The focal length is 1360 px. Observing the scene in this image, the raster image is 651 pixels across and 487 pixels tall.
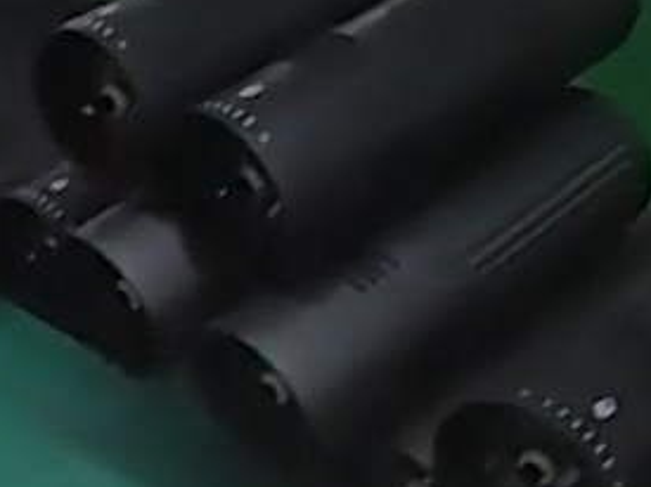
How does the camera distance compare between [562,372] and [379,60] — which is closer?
[562,372]

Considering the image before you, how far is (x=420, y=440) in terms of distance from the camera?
408 millimetres

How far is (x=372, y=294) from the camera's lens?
1.368 ft

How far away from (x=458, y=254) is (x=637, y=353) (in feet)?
0.21

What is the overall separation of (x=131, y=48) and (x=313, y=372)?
4.42 inches

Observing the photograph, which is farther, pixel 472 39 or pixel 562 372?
pixel 472 39

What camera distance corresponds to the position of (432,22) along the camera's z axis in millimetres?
443

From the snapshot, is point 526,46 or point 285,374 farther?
point 526,46

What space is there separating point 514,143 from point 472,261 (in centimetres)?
4.0

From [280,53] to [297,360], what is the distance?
0.308 ft

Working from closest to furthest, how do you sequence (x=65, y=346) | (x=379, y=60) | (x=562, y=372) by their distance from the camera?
(x=562, y=372)
(x=379, y=60)
(x=65, y=346)

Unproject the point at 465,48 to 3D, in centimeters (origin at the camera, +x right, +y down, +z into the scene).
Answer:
(4.2, -6.0, 43.7)

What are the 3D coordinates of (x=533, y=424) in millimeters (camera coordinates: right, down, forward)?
(57, 50, 384)

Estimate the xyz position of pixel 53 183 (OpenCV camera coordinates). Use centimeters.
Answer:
(-10.3, -2.3, 51.3)

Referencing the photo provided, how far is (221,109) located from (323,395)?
90mm

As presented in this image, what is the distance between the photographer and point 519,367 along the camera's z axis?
0.38 metres

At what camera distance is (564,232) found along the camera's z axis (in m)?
0.44

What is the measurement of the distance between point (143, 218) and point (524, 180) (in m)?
0.12

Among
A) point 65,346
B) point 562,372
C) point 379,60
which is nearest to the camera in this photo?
point 562,372

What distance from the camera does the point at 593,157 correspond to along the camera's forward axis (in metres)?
0.45

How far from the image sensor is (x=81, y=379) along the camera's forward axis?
521 mm

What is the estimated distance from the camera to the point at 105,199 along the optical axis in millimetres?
438

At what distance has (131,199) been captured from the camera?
0.43 metres
